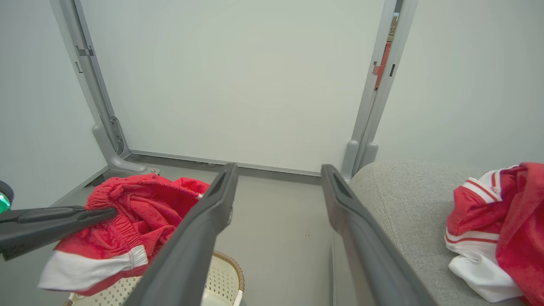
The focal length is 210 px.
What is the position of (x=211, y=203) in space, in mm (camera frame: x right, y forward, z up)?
(-23, 81, -20)

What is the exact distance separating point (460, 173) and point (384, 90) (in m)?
0.360

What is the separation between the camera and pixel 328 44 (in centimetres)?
60.9

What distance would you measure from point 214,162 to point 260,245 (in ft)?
1.339

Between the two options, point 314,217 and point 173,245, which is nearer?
point 173,245

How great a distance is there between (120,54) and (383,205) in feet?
3.014

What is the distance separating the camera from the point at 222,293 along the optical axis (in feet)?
1.558

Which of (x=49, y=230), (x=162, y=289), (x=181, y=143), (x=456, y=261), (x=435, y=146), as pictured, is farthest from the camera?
(x=181, y=143)

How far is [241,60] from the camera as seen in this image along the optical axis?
0.667 m

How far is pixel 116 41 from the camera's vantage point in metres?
0.695

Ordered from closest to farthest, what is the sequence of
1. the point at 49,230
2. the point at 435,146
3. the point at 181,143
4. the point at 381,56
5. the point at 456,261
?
1. the point at 49,230
2. the point at 456,261
3. the point at 381,56
4. the point at 435,146
5. the point at 181,143

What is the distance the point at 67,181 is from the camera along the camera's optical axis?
66.1cm

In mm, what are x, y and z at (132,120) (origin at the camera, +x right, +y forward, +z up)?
(-571, 845, 133)

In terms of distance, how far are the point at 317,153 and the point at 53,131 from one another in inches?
33.67

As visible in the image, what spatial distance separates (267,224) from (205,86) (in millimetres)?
520

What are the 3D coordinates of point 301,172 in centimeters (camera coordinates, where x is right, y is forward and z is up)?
(12.3, 84.2, -8.3)

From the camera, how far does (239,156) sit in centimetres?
85.1

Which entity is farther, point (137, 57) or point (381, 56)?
point (137, 57)

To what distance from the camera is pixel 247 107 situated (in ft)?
2.435

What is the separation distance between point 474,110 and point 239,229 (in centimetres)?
82.9

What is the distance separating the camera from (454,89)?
1.988ft

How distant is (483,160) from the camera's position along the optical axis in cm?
69.1

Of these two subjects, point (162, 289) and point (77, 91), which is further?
point (77, 91)
